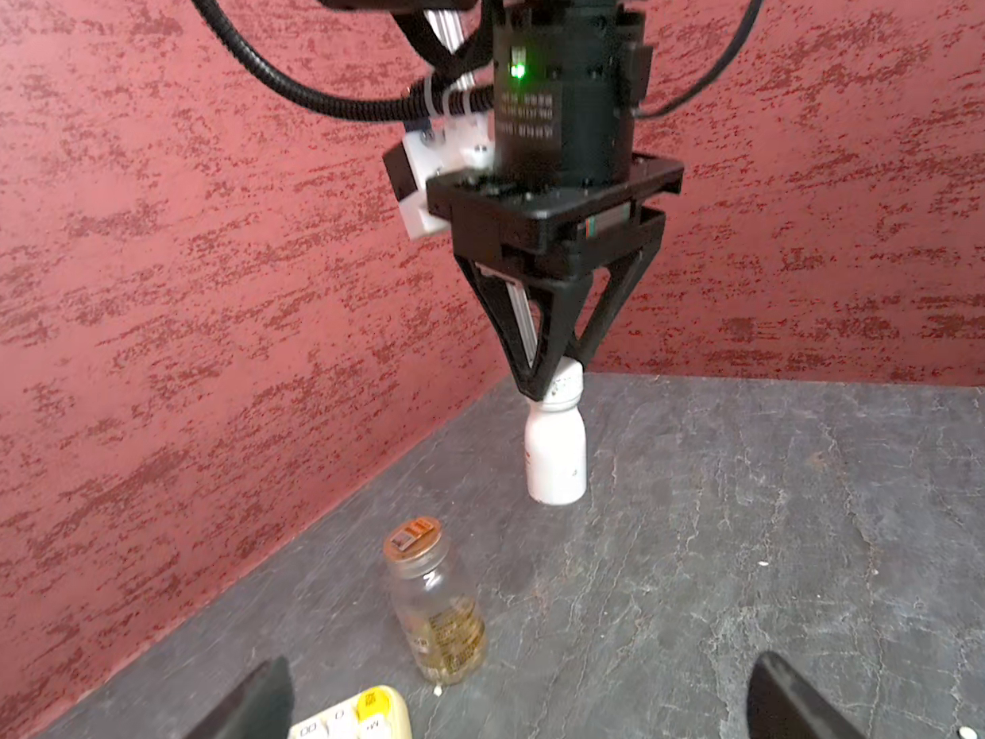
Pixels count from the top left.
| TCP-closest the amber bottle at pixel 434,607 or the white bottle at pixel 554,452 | the white bottle |
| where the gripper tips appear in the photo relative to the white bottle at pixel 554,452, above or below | below |
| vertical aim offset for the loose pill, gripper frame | 16.3 centimeters down |
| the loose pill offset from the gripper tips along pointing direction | 9.0 centimeters |
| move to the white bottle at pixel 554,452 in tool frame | 2.2 centimeters to the right, 7.3 centimeters down, 17.8 centimeters forward |
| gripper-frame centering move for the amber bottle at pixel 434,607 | 4.8 centimeters to the left, 17.7 centimeters down |
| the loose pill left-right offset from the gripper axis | 21.1 centimeters to the right |
